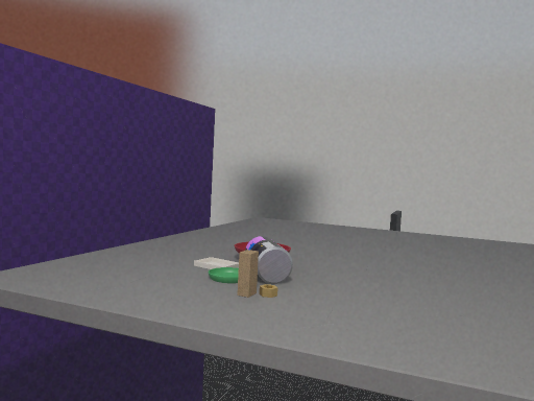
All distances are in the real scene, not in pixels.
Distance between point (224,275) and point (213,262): 4.3 inches
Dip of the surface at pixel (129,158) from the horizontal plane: 90°
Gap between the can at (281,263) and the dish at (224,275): 0.3 inches
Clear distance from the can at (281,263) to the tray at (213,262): 0.6 inches
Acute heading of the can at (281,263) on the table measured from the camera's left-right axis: 78°
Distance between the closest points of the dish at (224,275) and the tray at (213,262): 0.4 inches
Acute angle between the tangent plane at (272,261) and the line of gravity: 0°
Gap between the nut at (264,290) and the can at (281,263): 1.8 inches
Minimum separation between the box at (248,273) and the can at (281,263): 2.0 inches
